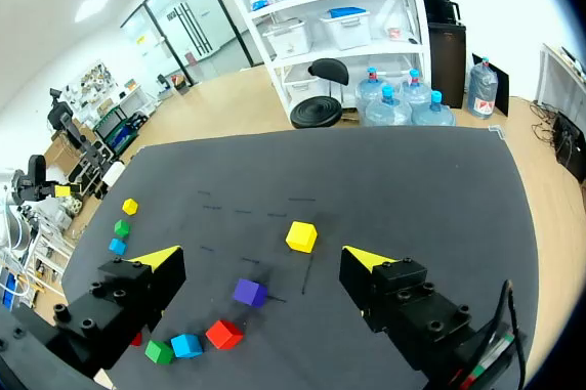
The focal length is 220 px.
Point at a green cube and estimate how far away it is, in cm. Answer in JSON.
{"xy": [123, 229], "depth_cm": 45.3}
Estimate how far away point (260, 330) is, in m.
0.226
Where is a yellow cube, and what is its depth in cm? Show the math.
Location: (302, 234)
Opposite edges: (296, 250), (306, 223)
Size in pixels = √((306 − 296)² + (250 − 223)²) = 29 px
Real size ≈ 3.9 cm
Depth = focal length × real size / size in pixels = 220 × 3.9 / 29 = 29.6 cm
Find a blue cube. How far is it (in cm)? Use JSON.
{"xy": [186, 347], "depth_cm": 20.4}
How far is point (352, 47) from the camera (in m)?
1.136
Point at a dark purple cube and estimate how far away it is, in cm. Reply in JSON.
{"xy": [250, 293], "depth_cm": 24.0}
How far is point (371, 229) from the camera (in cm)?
26.4
